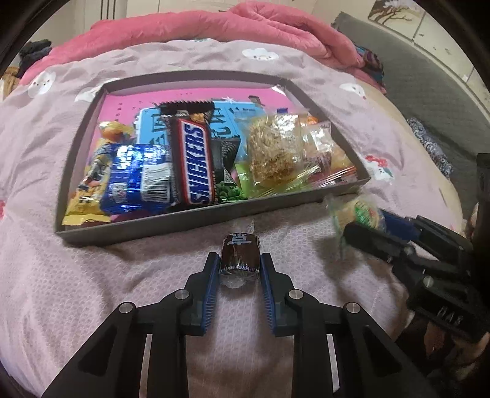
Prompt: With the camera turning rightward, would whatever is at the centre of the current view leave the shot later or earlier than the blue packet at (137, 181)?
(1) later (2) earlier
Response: 1

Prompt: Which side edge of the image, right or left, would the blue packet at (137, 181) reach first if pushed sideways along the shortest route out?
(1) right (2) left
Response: 2

